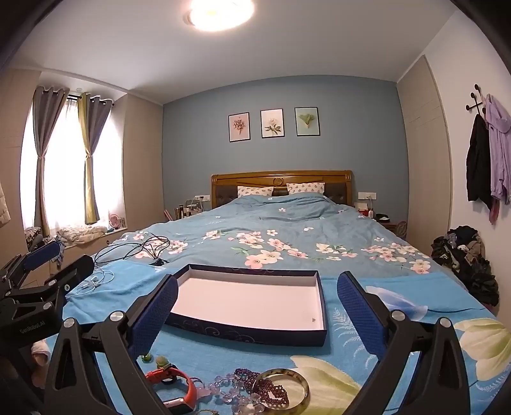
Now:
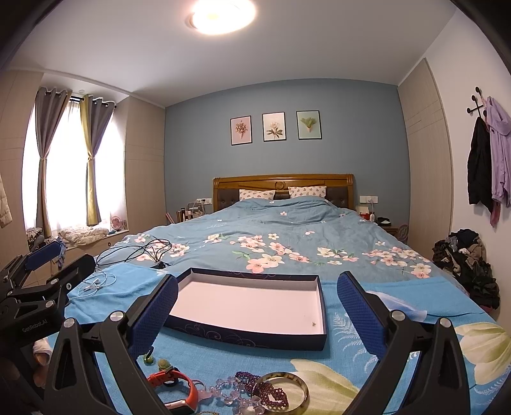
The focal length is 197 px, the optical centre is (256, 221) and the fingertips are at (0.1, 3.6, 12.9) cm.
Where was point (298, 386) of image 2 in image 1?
[298, 383]
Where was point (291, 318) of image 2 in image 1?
[291, 314]
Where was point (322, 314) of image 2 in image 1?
[322, 310]
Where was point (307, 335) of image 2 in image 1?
[307, 331]
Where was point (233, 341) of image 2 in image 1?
[232, 337]
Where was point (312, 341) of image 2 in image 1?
[312, 336]
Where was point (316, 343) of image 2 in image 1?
[317, 339]
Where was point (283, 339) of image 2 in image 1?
[282, 335]
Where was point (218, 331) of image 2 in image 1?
[217, 327]
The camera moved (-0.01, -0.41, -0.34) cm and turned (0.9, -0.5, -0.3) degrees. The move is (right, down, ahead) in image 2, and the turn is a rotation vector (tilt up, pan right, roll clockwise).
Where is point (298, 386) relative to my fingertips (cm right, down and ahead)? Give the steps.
Match in image 1: (298, 383)
Lens distortion: too large to triangulate
Depth by eye ≈ 16.0 cm
Right of the camera ≈ 4.7 cm
Down from the camera ≈ 18.8 cm
From the fingertips = (right, down, depth) - fingertips = (4.7, 18.8, 16.0) - (0.1, 3.6, 12.9) = (4.6, 15.2, 3.1) cm
Between the fingers? no
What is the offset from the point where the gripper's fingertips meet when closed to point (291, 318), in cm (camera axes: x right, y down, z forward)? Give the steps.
Match in image 1: (291, 314)
Lens distortion: too large to triangulate
Depth by eye ≈ 29.8 cm
Right of the camera ≈ 5.9 cm
Down from the camera ≈ 16.3 cm
From the fingertips = (right, down, depth) - fingertips = (5.9, 16.3, 29.8) - (0.1, 3.6, 12.9) = (5.8, 12.7, 16.9) cm
Between the fingers? no
